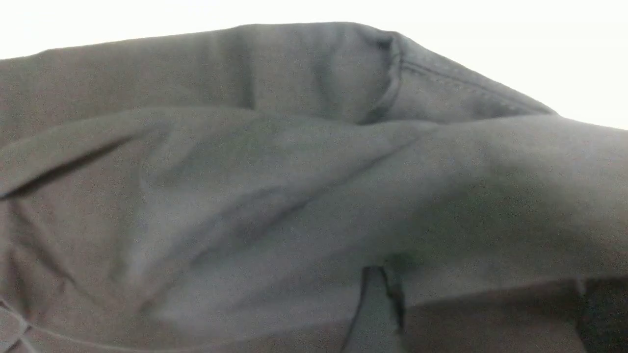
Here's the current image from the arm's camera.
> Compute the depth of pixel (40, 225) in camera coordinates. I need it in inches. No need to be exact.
About 9 in.
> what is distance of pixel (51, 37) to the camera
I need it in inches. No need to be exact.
About 9 in.
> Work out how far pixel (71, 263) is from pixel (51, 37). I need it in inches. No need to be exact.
They're about 4 in apart.
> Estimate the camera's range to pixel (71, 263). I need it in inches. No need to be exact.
It's about 9 in away.
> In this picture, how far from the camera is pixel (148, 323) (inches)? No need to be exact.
The camera is 8 in from pixel (148, 323).
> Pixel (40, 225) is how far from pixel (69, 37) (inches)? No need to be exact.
About 4 in apart.
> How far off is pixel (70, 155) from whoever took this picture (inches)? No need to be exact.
Close to 8 in.
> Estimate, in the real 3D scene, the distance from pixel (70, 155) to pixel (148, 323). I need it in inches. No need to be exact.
It comes to 3 in.
